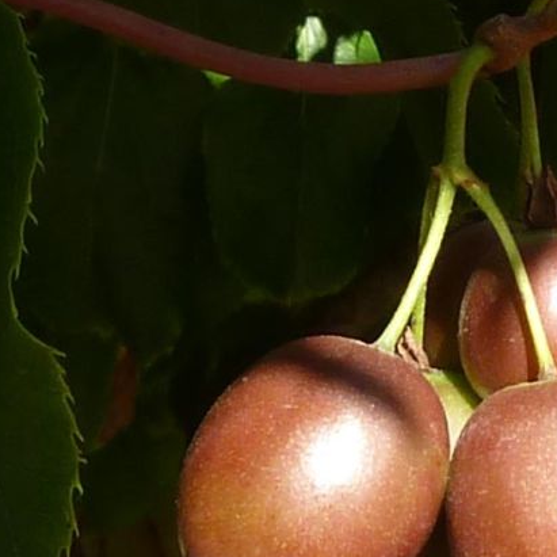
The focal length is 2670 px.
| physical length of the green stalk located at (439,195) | 3 centimeters. |
